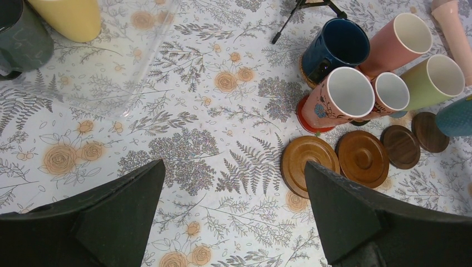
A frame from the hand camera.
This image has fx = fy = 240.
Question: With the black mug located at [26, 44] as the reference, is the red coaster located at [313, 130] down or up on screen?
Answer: down

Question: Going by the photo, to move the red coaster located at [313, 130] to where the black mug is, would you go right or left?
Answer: left

